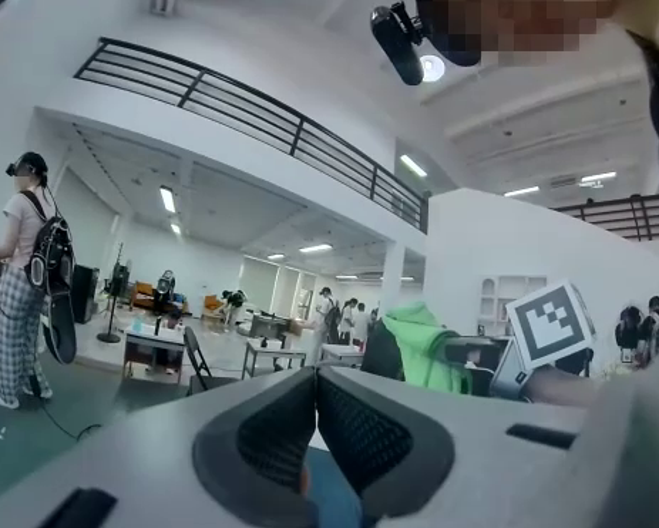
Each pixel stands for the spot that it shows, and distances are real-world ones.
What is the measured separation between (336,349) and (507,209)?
11.482 ft

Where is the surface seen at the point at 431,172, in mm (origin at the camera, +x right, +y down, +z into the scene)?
(2780, -2431, 5279)

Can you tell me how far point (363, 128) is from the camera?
3555mm

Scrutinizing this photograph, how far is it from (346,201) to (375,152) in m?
1.592

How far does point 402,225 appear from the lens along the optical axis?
3589 millimetres

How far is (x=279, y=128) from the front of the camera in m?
2.442

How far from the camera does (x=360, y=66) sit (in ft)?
11.058

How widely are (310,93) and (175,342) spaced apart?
3.911 meters

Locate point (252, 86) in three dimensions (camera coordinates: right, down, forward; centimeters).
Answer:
(-102.6, -250.3, 235.9)

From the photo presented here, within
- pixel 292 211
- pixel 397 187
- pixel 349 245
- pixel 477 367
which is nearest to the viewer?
pixel 477 367

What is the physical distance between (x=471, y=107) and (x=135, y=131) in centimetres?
644.8

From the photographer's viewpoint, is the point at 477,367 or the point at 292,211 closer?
the point at 477,367

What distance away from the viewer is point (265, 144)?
7.217 feet

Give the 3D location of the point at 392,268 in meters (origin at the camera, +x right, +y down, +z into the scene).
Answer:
(1.033, 0.070, 3.486)

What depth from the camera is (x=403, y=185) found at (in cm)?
393.6

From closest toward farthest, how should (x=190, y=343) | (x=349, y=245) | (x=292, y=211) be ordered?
1. (x=190, y=343)
2. (x=292, y=211)
3. (x=349, y=245)

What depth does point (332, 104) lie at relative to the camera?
10.330ft

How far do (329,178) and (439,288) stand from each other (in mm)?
2614

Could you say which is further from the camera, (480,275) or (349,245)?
(349,245)

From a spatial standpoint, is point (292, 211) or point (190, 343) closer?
point (190, 343)

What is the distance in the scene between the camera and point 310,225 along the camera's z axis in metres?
4.015

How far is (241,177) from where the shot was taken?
223.5cm

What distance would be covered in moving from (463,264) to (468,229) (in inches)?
24.28
